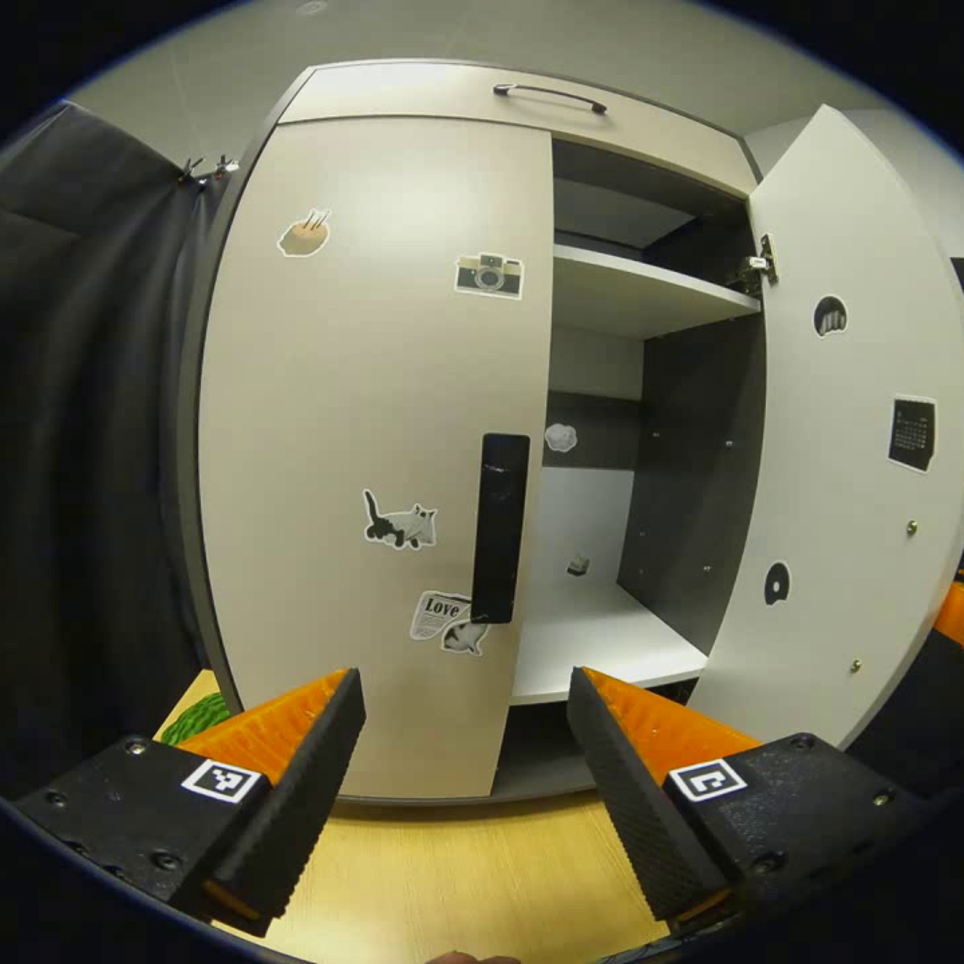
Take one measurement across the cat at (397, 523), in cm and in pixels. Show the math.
Physical size ≈ 4.9 cm
Endpoints: (369, 516), (435, 534)
Apparent size = √((435 - 369)² + (534 - 516)²) = 68 px
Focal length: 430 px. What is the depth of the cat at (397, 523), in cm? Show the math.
Distance = focal length × physical size / apparent size = 430 × 4.9 / 68 = 31.0 cm
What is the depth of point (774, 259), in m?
0.29
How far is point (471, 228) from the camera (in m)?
0.26
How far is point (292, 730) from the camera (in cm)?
9.5
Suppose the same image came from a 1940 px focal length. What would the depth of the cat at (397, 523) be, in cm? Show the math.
Distance = focal length × physical size / apparent size = 1940 × 4.9 / 68 = 139.8 cm
